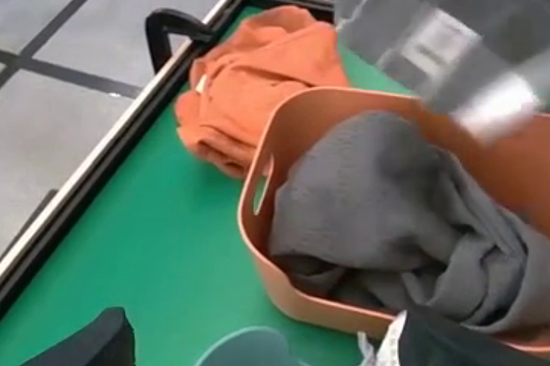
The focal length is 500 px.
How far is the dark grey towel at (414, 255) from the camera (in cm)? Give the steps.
Actual size ≈ 19.3 cm
Edges: (302, 158), (500, 330)
Size in the image = √((500 - 302)² + (330 - 158)²) = 262 px
Distance from the camera = focal length × actual size / size in the image = 500 × 19.3 / 262 = 36.8 cm
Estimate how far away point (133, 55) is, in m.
2.112
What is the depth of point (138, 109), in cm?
60.1
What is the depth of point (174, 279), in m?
0.485
